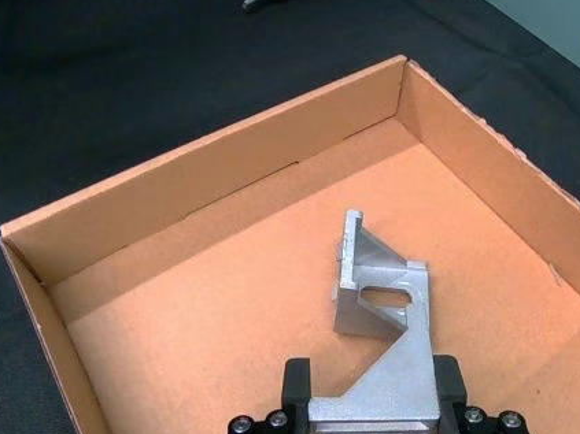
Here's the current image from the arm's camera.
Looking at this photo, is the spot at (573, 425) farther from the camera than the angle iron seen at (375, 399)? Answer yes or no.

Yes.

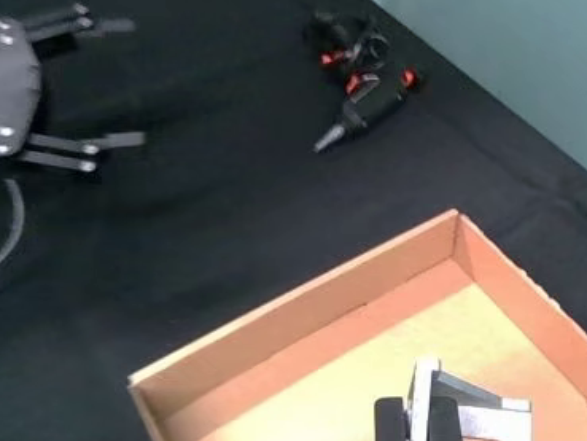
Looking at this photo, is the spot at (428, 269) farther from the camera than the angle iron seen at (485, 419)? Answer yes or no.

Yes.

